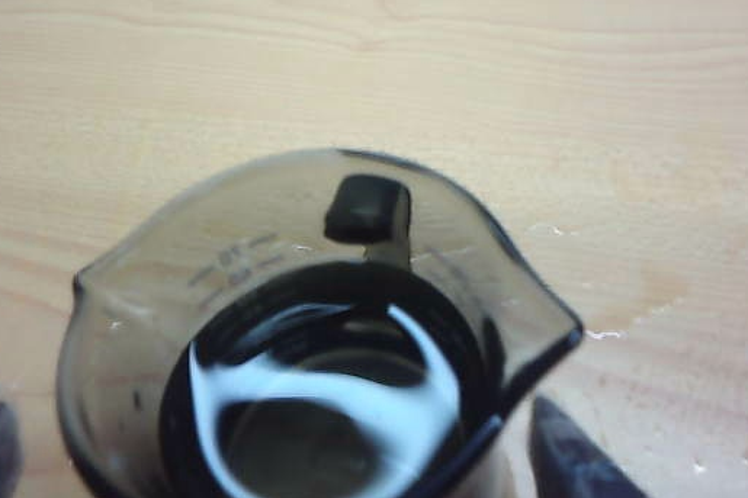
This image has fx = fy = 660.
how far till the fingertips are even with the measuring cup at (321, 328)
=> About 2.3 centimetres.
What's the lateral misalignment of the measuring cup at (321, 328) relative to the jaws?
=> 0.6 centimetres right.
